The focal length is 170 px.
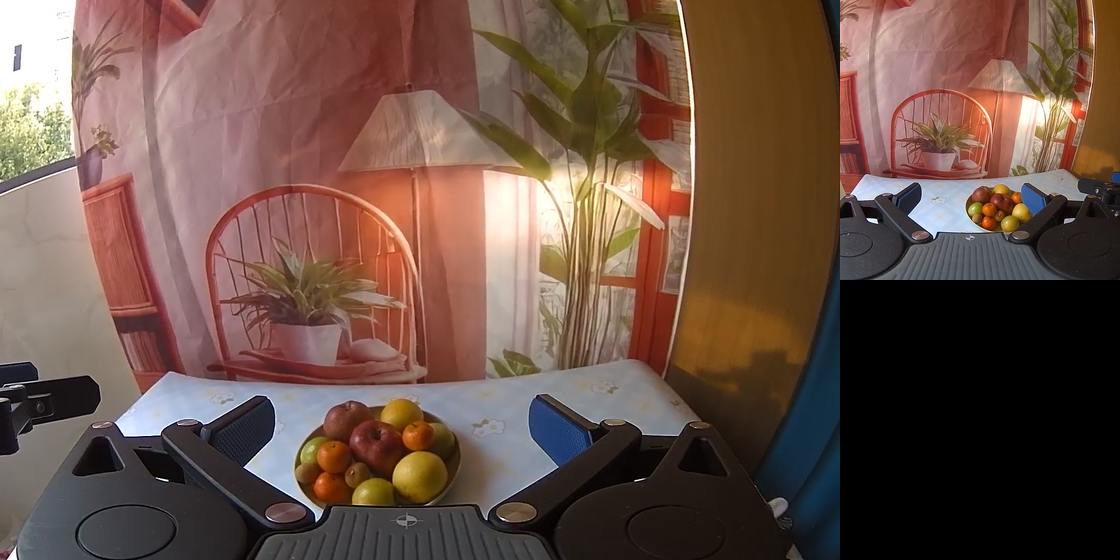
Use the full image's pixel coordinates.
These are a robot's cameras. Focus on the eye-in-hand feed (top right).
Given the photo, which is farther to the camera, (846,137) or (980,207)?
(846,137)

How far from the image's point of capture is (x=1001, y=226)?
0.391 meters

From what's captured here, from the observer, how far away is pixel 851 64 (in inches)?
18.04

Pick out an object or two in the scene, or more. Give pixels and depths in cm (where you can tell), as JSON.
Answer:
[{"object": "wooden panel", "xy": [1115, 93]}, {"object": "pale bowl", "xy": [970, 215], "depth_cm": 42.3}]

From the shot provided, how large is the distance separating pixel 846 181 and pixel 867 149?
244mm

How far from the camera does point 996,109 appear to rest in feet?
2.147

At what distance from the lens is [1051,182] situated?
643mm

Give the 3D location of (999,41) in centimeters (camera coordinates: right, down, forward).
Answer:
(7.5, -36.3, 55.4)

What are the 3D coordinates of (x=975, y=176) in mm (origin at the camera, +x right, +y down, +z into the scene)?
(-20, 164, 745)

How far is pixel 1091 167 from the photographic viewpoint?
2.618 feet

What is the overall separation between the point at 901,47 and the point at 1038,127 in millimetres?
644

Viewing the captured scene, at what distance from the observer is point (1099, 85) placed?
0.668 m

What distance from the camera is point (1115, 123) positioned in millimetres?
678

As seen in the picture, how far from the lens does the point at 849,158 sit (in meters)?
0.588

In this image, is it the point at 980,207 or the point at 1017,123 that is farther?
the point at 1017,123

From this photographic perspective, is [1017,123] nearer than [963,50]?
No

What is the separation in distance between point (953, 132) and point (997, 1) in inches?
21.77

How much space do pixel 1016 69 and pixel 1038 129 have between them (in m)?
0.282
